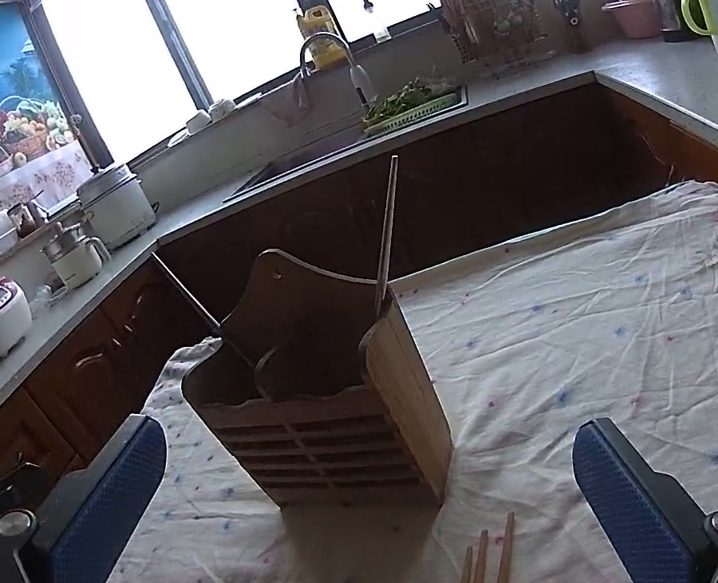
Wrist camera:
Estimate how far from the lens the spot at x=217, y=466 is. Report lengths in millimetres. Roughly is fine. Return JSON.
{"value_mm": 449}
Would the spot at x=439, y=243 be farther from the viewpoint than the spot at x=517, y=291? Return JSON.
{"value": true}
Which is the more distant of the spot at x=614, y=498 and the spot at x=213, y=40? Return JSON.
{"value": "spot at x=213, y=40"}
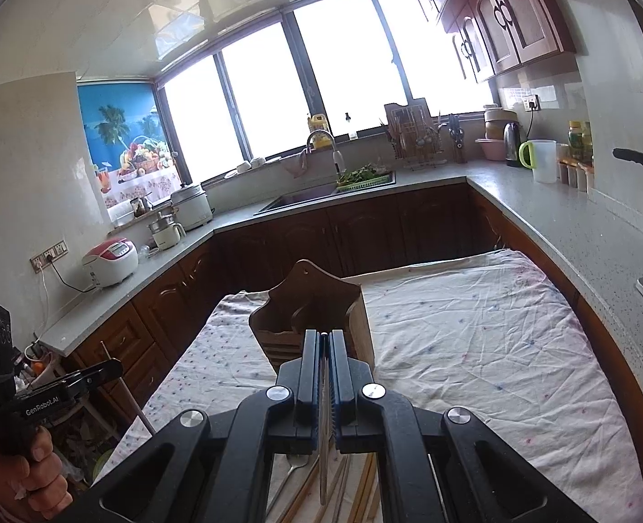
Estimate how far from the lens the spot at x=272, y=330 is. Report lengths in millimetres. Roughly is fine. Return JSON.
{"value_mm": 393}
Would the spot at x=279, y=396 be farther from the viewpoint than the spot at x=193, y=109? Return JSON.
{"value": false}
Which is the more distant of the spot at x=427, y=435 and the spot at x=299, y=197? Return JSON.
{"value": "spot at x=299, y=197"}
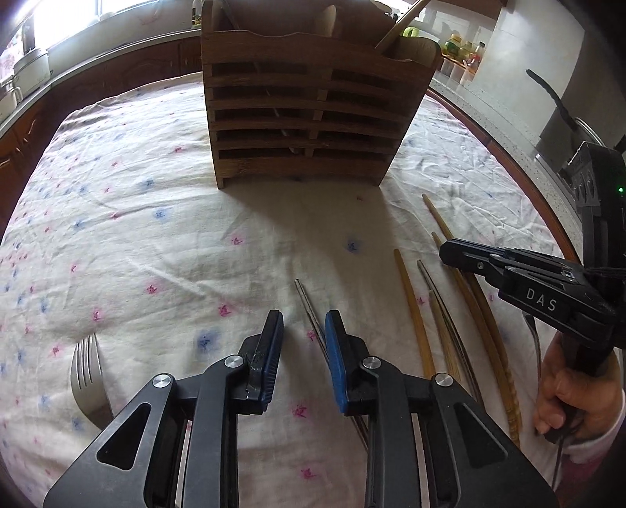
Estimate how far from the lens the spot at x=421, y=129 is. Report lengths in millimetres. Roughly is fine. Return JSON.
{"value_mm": 300}
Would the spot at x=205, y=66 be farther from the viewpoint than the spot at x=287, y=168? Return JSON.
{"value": false}
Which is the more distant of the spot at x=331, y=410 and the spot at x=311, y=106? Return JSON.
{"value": "spot at x=311, y=106"}
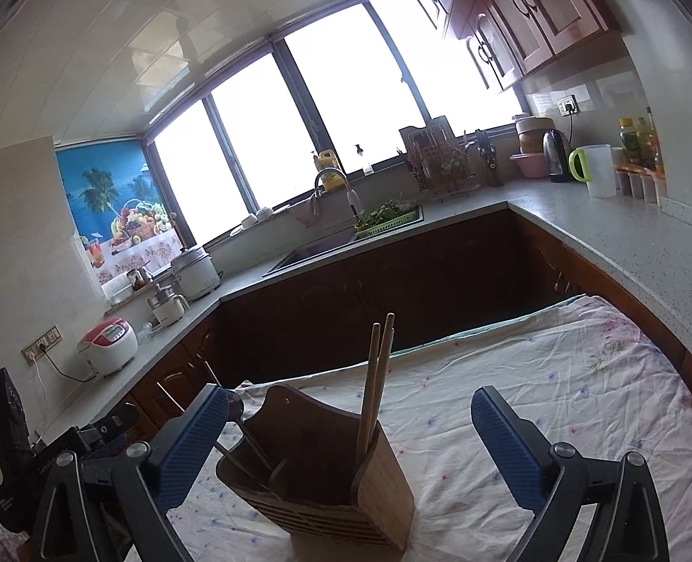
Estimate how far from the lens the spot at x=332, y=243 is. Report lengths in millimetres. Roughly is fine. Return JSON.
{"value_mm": 1606}
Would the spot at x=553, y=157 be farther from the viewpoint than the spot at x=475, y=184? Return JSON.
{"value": false}
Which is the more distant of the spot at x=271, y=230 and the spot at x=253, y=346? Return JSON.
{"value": "spot at x=271, y=230"}
